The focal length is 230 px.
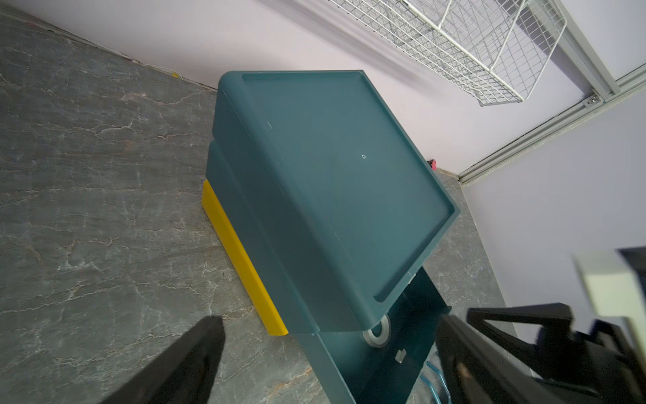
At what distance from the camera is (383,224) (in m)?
0.192

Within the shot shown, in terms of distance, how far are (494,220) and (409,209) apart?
706 millimetres

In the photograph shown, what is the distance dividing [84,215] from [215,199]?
155 millimetres

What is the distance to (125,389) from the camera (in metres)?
0.061

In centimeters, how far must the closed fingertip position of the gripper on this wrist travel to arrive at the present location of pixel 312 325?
11.6

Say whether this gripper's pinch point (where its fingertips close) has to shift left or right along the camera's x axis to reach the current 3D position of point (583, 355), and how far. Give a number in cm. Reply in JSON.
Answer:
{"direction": "right", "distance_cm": 17.8}

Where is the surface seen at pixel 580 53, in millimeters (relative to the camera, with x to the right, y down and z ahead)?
(511, -274, 452)

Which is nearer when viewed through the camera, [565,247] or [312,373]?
[312,373]

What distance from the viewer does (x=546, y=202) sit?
646 millimetres

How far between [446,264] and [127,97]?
0.723 m

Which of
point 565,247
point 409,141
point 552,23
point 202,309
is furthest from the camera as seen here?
point 565,247

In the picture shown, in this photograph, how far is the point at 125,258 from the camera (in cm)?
27.3

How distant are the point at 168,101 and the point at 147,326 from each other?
1.064 ft

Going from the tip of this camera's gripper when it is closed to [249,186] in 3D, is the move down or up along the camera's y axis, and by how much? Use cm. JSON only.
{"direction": "up", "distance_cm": 6.1}

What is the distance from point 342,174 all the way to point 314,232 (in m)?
0.058

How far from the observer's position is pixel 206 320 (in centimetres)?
9.2

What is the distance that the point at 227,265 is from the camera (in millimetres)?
325

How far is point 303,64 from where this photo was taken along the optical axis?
44.8cm

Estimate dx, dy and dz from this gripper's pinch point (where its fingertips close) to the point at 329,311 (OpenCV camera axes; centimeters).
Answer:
(0.3, 2.8, 7.4)

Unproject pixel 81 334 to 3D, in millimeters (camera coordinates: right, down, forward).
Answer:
(-250, 129, 231)

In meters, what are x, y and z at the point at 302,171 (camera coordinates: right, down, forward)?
(-0.018, -0.020, 0.172)

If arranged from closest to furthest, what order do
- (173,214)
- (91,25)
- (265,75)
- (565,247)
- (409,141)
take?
(265,75)
(409,141)
(173,214)
(91,25)
(565,247)

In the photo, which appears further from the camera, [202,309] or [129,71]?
[129,71]

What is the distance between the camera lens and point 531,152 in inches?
27.58

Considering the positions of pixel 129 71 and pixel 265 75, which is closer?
pixel 265 75

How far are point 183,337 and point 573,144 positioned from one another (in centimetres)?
93.6

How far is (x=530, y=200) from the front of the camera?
677 mm
